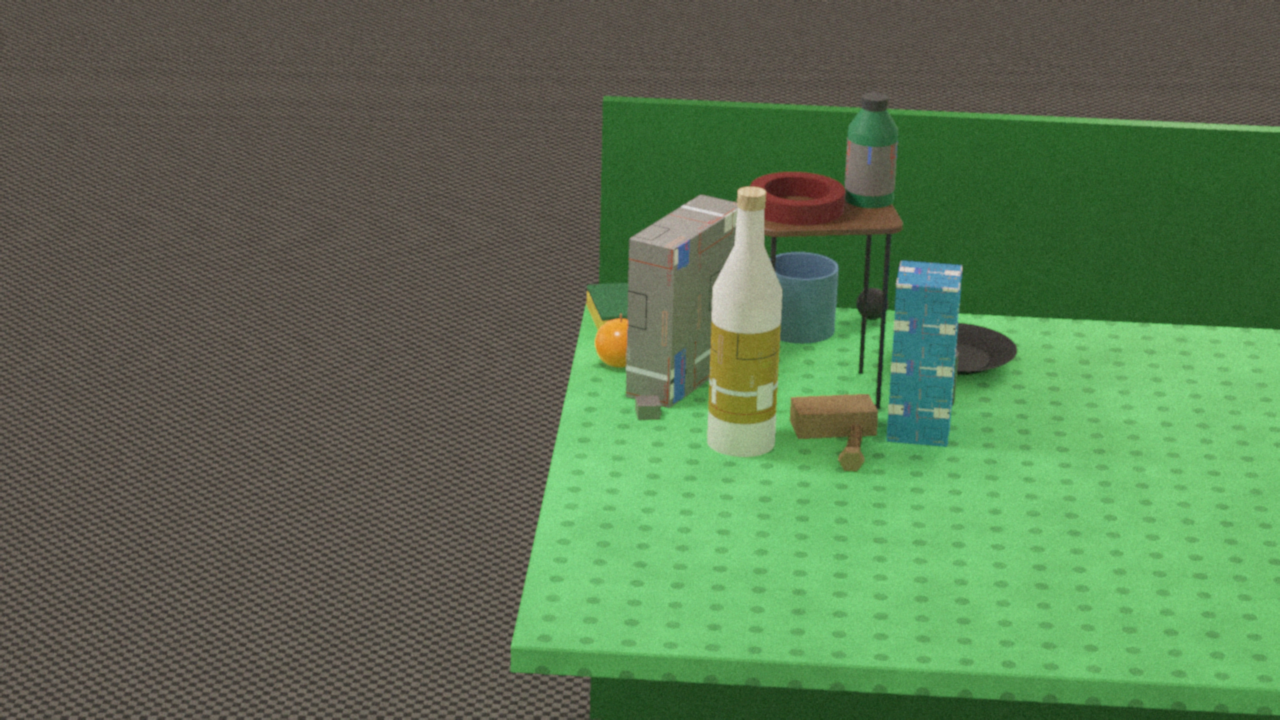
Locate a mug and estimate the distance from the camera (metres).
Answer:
[807,297], 3.576 metres

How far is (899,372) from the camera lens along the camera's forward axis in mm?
3316

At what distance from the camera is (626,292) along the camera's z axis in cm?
365.9

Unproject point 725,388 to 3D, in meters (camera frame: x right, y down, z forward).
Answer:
(0.094, 0.031, 3.281)

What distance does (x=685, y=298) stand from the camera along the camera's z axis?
339.0cm

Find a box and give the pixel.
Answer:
(923,353)

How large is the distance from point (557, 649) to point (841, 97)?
4168 mm

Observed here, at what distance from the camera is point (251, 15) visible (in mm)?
7399

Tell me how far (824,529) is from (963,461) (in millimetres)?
239

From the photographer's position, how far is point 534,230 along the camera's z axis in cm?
611.7

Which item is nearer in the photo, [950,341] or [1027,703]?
[950,341]

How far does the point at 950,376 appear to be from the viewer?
10.856 feet

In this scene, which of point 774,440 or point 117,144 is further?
point 117,144

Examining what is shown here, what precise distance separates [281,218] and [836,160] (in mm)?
2393

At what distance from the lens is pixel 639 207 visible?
4017 millimetres

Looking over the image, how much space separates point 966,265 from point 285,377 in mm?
1782

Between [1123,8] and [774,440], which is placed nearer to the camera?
[774,440]

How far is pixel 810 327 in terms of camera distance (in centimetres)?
359.3

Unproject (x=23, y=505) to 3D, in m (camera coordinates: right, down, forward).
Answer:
(-1.023, 0.241, 4.926)
